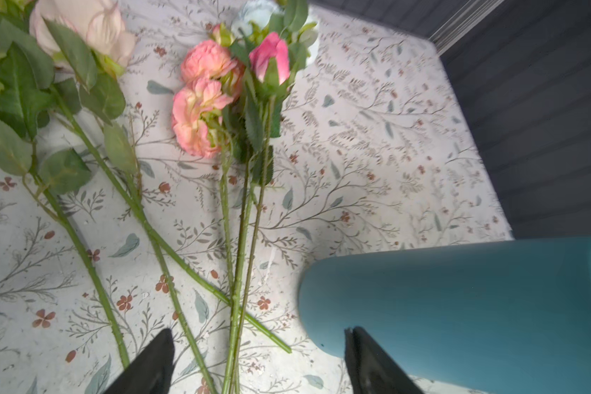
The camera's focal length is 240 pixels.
Would it be wrong to say the gripper is to the right of the blue vase at (482, 316) in the wrist camera image?
Answer:
yes
Would the flower stem at (137, 207) need a longer hook than the blue vase at (482, 316) to pull it in to the camera?
Answer:
yes
Reading the picture upward from its lower edge, which comes last, the flower stem at (137, 207) or the blue vase at (482, 316)?
Answer:
the flower stem
Relative to the flower stem at (137, 207), does the blue vase at (482, 316) belong to the foreground or the background of the shot?
Answer:
the foreground
Suppose the image were accidentally flipped horizontally. Would the flower stem at (137, 207) then show up to the left or right of the blue vase at (482, 316)?
Answer:
right
